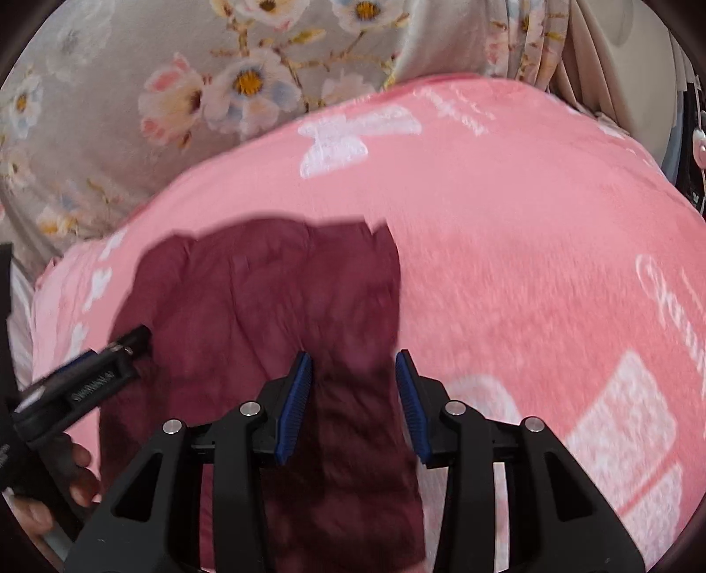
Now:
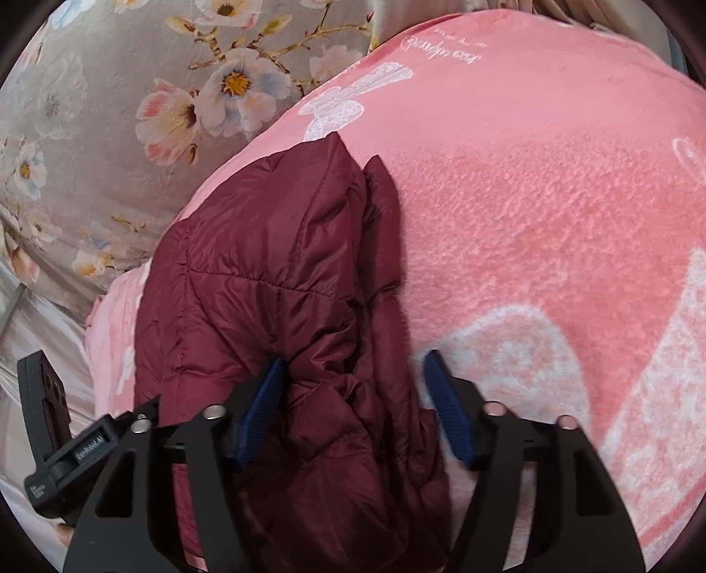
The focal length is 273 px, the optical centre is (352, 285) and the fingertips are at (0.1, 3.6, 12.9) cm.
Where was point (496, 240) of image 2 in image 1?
[475, 325]
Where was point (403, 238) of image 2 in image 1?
[399, 306]
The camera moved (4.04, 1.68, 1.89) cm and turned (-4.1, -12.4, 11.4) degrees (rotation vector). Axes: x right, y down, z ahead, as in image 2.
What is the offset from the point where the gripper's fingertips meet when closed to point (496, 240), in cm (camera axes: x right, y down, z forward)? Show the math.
Match in image 1: (475, 325)
Lens distortion: large, but it has little effect on this depth
With the camera's turn undone = (475, 325) rotated by (4.1, 12.4, -11.4) degrees = (558, 275)
Parallax in x = 558 - 496 = 62 px
Pixels from centre = 558 - 352 = 206 px
Depth = (focal length * move right - pixels from centre * move ahead) / parallax = (273 * 4.04 - 206 * 1.89) / 62 = (1102.92 - 389.34) / 62 = 713.58 / 62 = 11.5 cm
Right of the camera ≈ 6.8 cm
Down from the camera ≈ -2.1 cm
From the fingertips = (right, down, depth) - fingertips = (6.8, -2.1, 11.5) - (0.1, 3.6, 12.9) = (6.7, -5.7, -1.4) cm
Is that point where the fingertips would close? no
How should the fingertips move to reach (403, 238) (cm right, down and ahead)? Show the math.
Match in image 1: (399, 306)
Lens distortion: small
With the camera's turn undone = (399, 306) rotated by (4.1, 12.4, -11.4) degrees = (464, 271)
Parallax in x = 464 - 403 = 61 px
Pixels from centre = 464 - 352 = 112 px
Depth = (focal length * move right - pixels from centre * move ahead) / parallax = (273 * 4.04 - 112 * 1.89) / 61 = (1102.92 - 211.68) / 61 = 891.24 / 61 = 14.6 cm
Right of the camera = (x - centre x) * depth / focal length = (403 - 352) * 14.6 / 273 = 2.7 cm
Down from the camera = (y - centre y) * depth / focal length = (238 - 285) * 14.6 / 273 = -2.5 cm
From the fingertips = (right, down, depth) - fingertips = (2.7, -2.5, 14.6) - (0.1, 3.6, 12.9) = (2.6, -6.1, 1.7) cm
Is that point where the fingertips would close? no
